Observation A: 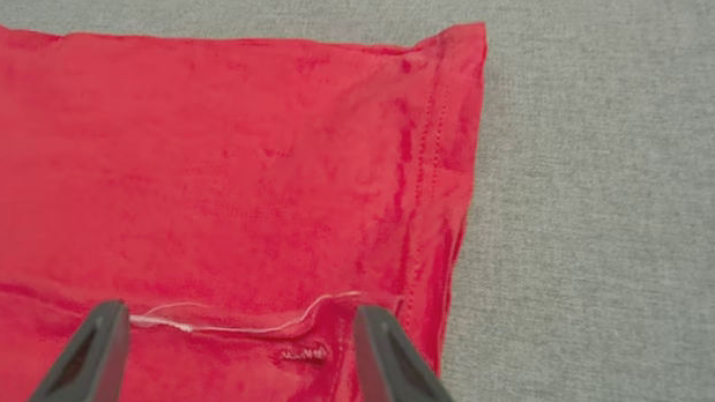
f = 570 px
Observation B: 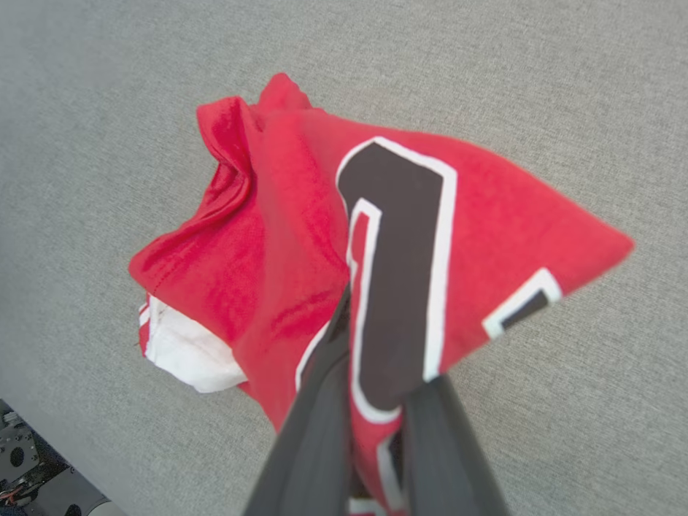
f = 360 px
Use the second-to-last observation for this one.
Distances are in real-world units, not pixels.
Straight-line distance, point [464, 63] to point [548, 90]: 3.8 centimetres.
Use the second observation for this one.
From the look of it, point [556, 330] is 17.9 centimetres from the camera.
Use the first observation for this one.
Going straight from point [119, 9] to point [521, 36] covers 19.5 centimetres.
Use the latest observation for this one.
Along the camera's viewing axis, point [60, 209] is 27.6 centimetres out.
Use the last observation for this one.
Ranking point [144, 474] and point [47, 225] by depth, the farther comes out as point [47, 225].
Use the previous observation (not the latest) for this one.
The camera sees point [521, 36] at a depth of 27.1 centimetres.
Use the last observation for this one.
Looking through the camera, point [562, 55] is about 21.6 centimetres away.
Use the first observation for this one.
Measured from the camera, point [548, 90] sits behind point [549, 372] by 7.5 centimetres.
